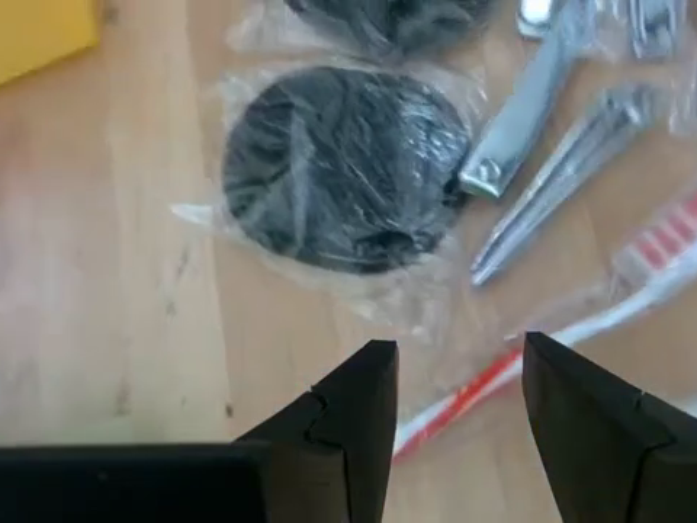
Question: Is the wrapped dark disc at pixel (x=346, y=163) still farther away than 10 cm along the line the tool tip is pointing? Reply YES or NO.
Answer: NO

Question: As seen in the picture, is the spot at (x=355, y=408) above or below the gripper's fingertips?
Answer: below

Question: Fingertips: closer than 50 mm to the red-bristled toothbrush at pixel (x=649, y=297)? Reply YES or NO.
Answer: NO

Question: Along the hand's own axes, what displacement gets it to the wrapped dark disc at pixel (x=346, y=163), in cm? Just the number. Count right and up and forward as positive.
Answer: (-3.6, 3.1, 8.5)

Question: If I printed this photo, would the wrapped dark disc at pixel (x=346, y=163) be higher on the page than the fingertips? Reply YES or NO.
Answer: YES

